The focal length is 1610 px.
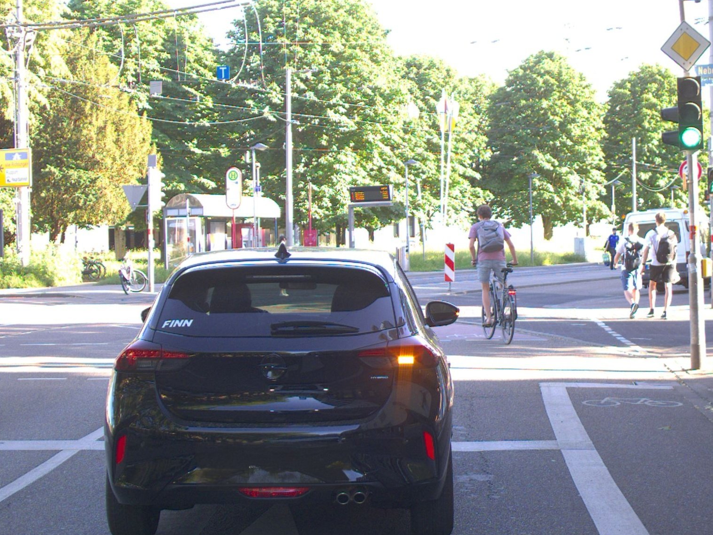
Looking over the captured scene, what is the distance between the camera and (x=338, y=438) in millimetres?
7209

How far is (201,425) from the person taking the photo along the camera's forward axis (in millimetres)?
7322

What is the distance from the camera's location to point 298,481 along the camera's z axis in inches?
282

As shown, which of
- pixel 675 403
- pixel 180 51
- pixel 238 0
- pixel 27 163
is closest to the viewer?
pixel 675 403

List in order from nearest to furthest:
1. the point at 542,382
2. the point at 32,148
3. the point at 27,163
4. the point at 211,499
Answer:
the point at 211,499, the point at 542,382, the point at 27,163, the point at 32,148

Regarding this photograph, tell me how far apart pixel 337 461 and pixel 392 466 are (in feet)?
0.81

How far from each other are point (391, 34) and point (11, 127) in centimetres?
1934

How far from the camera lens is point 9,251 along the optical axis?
5357 centimetres

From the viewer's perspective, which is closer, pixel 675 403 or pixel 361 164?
pixel 675 403

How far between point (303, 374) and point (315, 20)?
65079 mm

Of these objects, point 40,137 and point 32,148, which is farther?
point 32,148

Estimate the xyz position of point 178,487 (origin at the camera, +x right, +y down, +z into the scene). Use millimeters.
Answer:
(-812, 1000, 7374)

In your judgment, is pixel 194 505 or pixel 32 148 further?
pixel 32 148

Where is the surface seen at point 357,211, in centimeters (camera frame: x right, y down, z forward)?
(3, -252, 7316)

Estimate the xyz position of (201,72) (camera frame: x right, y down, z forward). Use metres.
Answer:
(-7.68, -9.60, 79.71)

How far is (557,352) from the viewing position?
20.8 m

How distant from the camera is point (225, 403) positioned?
7.37 m

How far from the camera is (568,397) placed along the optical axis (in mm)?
15136

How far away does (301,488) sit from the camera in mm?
7213

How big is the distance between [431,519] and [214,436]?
1.09 metres

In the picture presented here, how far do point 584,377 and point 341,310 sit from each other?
10.1 meters

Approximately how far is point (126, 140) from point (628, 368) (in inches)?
1714

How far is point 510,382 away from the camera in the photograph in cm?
1674
